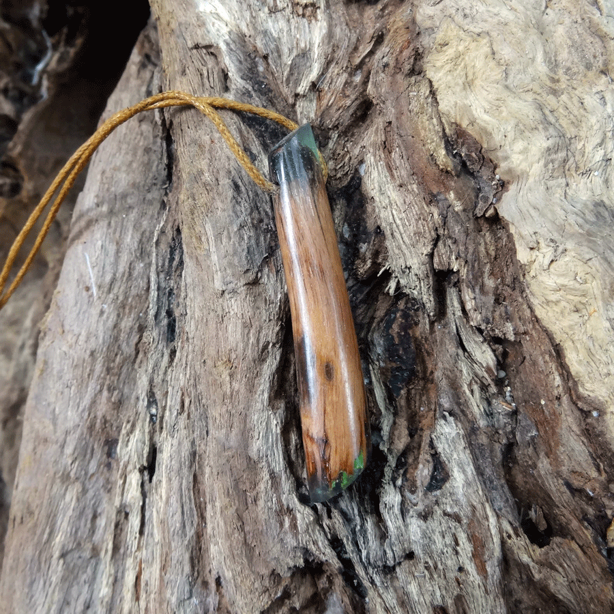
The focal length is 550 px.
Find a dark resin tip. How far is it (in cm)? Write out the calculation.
Position in the image: (294, 155)
Edges: (273, 181), (312, 131)
Span in pixels = √((312 − 273)² + (181 − 131)²) = 63 px
True span ≈ 1.1 cm
Depth = focal length × true span ÷ span in pixels = 550 × 1.1 ÷ 63 = 9.6 cm
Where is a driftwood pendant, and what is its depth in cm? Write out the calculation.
Position in the image: (318, 320)
Edges: (293, 132), (340, 490)
Span in pixels = √((340 − 293)² + (490 − 132)²) = 361 px
True span ≈ 5.7 cm
Depth = focal length × true span ÷ span in pixels = 550 × 5.7 ÷ 361 = 8.7 cm
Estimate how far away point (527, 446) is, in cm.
8.4
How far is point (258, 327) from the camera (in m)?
0.092
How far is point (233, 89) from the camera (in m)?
0.106
